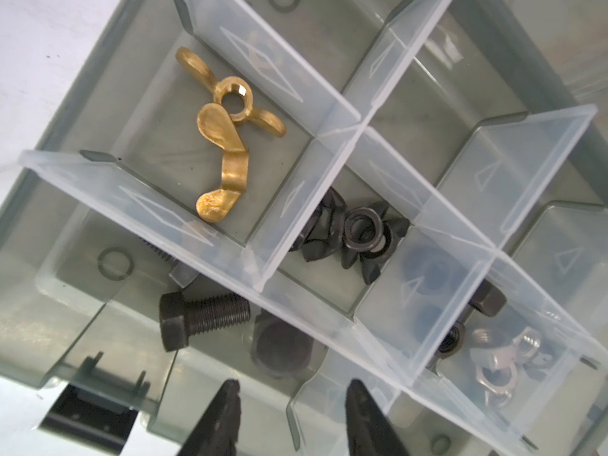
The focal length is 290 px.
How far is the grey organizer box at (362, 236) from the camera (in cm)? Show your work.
Real size: about 23.2 cm
Edges: (59, 115), (597, 330)
Size in pixels = sqrt((597 - 59)^2 + (330 - 115)^2) = 579 px
Distance from the camera = focal length * real size / size in pixels = 290 * 23.2 / 579 = 11.6 cm
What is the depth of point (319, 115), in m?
0.113
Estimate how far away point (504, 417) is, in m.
0.148
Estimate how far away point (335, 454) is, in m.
0.130
